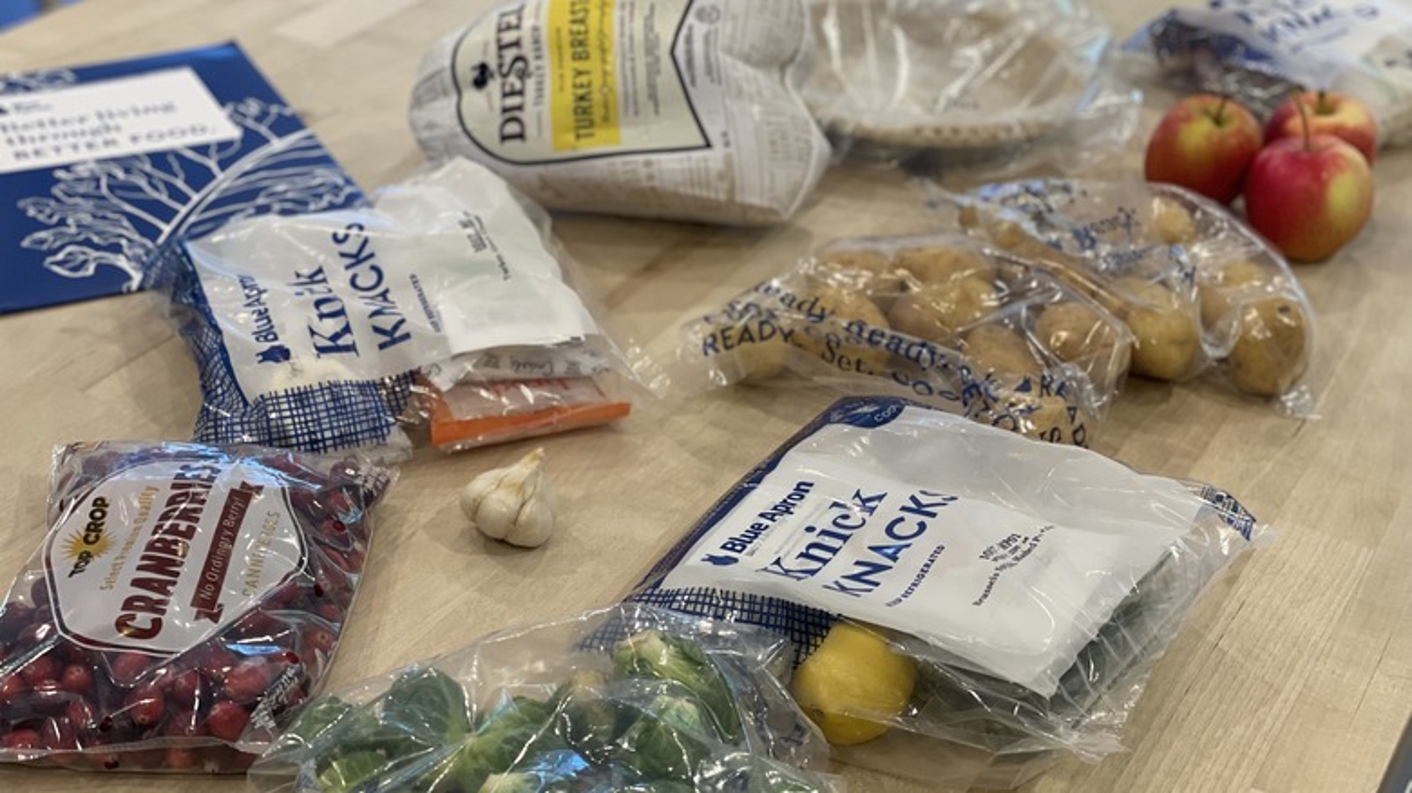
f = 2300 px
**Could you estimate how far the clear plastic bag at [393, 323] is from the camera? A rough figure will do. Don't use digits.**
one hundred twenty-eight centimetres

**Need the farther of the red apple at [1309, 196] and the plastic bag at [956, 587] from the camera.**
the red apple

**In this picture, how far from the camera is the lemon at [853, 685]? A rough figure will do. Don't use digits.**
one hundred five centimetres

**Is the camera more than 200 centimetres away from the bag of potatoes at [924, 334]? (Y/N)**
N

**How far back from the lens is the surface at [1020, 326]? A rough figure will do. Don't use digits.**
one hundred thirty-one centimetres

